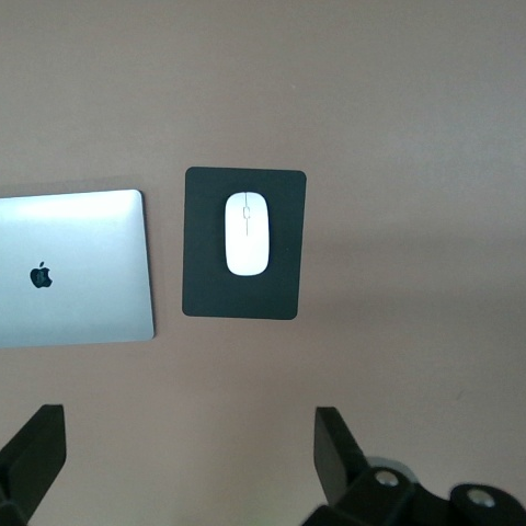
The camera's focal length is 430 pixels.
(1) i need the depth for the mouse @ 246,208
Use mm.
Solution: ~564 mm
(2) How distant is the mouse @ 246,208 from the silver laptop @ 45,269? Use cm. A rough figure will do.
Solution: ~29 cm
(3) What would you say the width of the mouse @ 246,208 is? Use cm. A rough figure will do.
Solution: ~6 cm
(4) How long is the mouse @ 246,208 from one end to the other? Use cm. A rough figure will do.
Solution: ~11 cm
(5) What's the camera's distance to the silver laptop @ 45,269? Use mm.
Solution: ~590 mm
